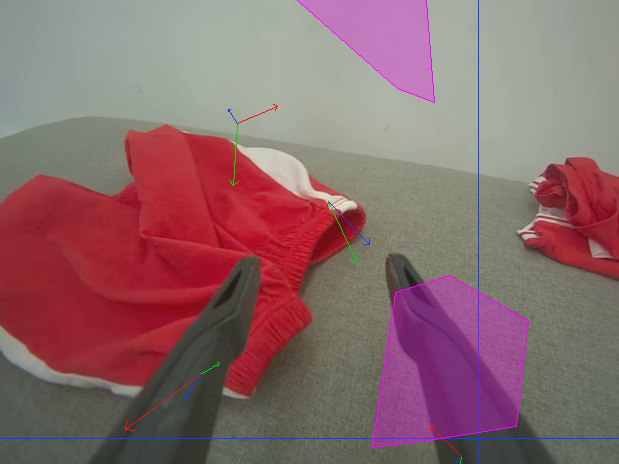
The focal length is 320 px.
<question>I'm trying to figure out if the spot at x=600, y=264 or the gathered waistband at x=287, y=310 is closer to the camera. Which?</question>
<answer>The gathered waistband at x=287, y=310.</answer>
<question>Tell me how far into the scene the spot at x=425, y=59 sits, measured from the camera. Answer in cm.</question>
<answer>Approx. 46.9 cm.</answer>
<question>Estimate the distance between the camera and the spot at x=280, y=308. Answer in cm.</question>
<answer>Approx. 14.4 cm.</answer>
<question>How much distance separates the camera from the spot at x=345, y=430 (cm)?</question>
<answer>Approx. 15.1 cm.</answer>
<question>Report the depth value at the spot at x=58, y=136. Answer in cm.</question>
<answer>Approx. 43.5 cm.</answer>
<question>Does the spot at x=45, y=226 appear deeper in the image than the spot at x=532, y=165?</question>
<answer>Nope.</answer>
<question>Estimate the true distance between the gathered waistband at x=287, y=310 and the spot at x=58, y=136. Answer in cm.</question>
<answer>Approx. 46.6 cm.</answer>
